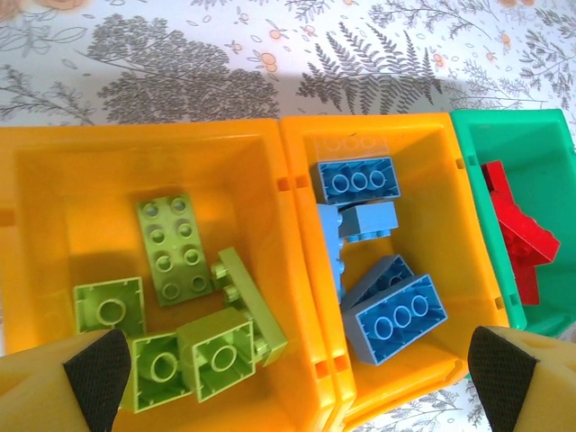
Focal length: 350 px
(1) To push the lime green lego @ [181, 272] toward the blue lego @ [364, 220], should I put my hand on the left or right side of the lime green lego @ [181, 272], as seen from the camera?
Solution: left
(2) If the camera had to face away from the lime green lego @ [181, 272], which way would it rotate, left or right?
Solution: right
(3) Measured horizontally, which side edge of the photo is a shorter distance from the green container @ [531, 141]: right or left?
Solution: right
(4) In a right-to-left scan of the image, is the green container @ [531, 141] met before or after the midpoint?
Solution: before
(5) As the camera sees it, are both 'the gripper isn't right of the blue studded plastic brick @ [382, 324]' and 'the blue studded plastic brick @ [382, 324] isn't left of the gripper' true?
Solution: yes
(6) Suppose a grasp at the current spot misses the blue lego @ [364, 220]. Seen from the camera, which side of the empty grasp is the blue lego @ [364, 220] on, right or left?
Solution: right
